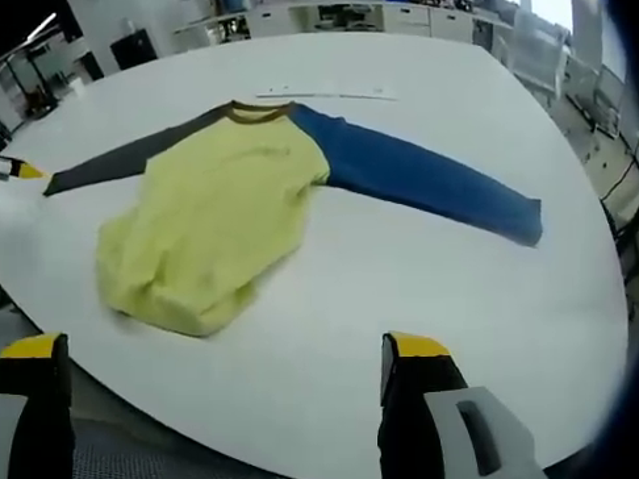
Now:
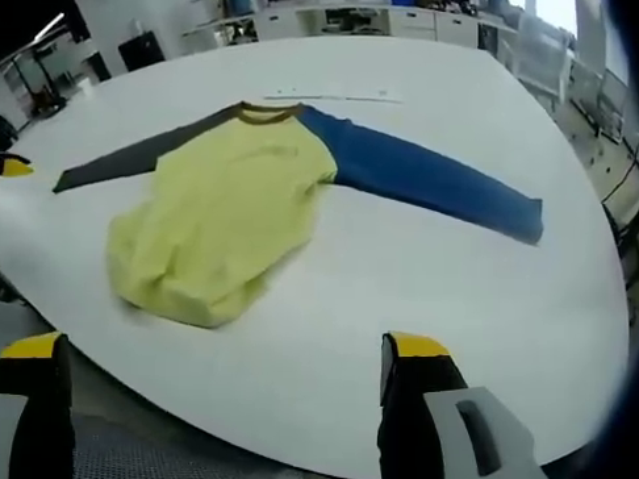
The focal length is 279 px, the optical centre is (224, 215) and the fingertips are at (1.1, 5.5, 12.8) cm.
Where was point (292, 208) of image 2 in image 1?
[283, 211]
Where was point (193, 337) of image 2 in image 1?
[184, 345]
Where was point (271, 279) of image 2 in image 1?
[261, 286]
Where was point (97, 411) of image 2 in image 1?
[92, 416]
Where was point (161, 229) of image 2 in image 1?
[149, 234]
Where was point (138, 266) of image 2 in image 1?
[127, 273]
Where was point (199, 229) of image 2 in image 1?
[187, 234]
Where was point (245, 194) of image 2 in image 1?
[235, 196]
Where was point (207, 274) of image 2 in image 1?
[195, 281]
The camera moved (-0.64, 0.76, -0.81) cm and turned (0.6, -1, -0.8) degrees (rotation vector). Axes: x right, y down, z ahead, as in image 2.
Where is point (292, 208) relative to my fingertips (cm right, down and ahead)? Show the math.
In image 1: (283, 211)
Lens distortion: small
Without the rotation = (283, 211) rotated by (-0.6, 1, 0.8) degrees = (288, 215)
Shift in y = 215 - 208 = 7 px, too small to triangulate
Depth ≈ 30.7 cm
Right of the camera = (x - centre x) × depth / focal length = (292 - 224) × 30.7 / 279 = 7.5 cm
Down from the camera = (y - centre y) × depth / focal length = (208 - 215) × 30.7 / 279 = -0.8 cm
Offset = (right, down, depth) - fingertips = (7.5, -0.8, 30.7) - (1.1, 5.5, 12.8) = (6.4, -6.3, 17.9) cm
Would closing now pinch that exact spot? no
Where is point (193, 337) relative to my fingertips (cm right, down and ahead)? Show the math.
In image 1: (184, 345)
Lens distortion: too large to triangulate
Depth ≈ 25.0 cm
Right of the camera ≈ -3.0 cm
Down from the camera ≈ 11.7 cm
Offset = (right, down, depth) - fingertips = (-3.0, 11.7, 25.0) - (1.1, 5.5, 12.8) = (-4.1, 6.2, 12.2) cm
Would closing now pinch that exact spot? no
